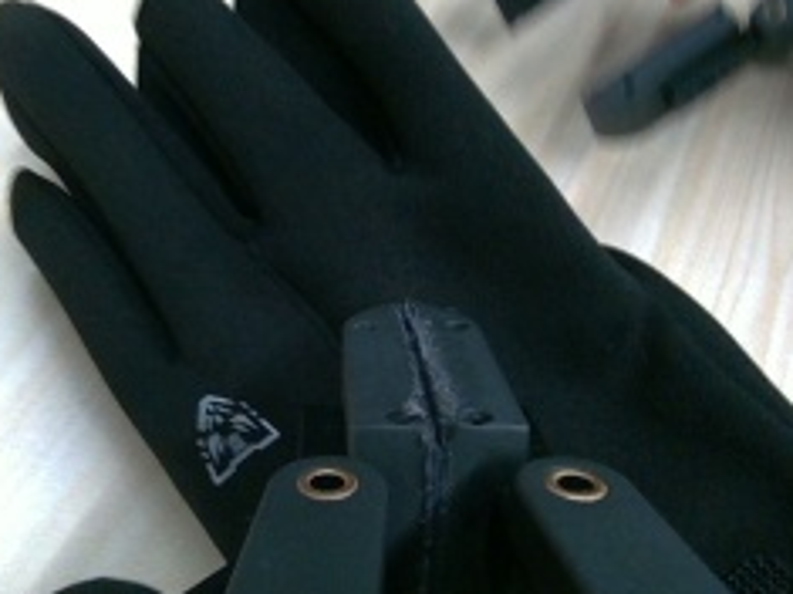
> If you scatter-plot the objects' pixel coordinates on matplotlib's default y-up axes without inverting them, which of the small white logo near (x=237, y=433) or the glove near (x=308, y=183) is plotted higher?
the small white logo
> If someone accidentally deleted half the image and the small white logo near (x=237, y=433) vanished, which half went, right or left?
left
